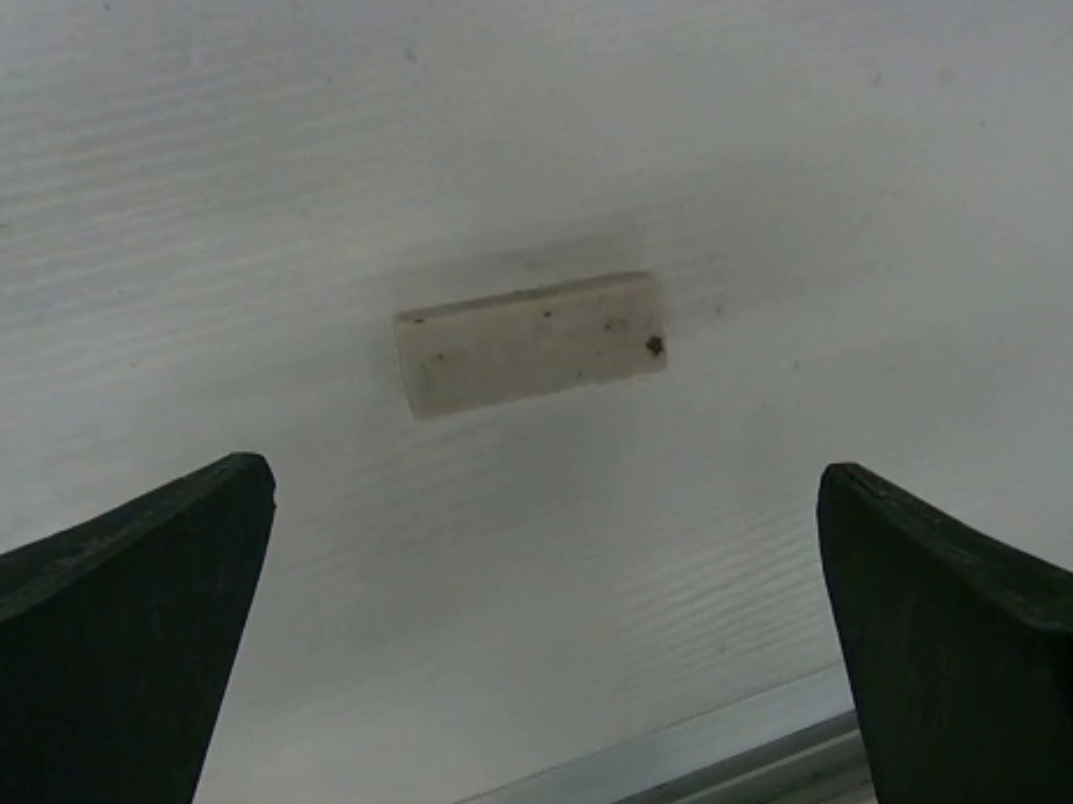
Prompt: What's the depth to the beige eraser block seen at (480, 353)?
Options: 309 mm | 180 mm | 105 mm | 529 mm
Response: 180 mm

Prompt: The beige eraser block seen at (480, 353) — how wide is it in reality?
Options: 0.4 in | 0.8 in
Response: 0.8 in

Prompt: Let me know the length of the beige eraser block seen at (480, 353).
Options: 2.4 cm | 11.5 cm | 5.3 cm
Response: 5.3 cm

